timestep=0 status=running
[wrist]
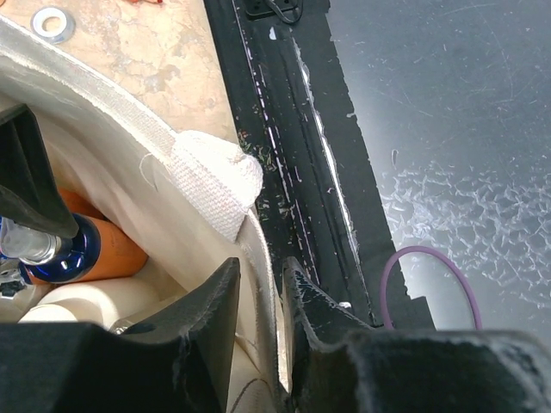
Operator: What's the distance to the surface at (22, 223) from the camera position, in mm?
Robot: 171
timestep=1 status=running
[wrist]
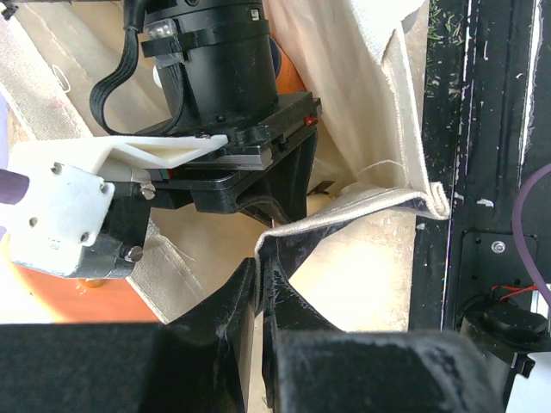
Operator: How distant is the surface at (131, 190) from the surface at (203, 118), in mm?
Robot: 61
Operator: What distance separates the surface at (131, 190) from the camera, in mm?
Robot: 106
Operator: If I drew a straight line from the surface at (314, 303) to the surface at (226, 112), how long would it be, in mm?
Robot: 339
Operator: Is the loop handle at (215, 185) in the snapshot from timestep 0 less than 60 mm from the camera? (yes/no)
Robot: no
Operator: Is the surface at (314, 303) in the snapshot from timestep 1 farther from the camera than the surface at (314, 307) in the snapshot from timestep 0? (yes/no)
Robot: yes
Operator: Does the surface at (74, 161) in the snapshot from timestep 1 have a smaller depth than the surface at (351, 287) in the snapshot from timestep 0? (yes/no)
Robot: yes
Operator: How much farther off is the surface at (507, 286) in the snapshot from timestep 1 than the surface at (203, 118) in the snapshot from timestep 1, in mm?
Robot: 204
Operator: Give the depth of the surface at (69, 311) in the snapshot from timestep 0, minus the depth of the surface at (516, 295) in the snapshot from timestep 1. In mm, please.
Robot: -125
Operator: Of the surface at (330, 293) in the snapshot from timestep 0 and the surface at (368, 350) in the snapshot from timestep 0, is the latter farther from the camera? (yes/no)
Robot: no
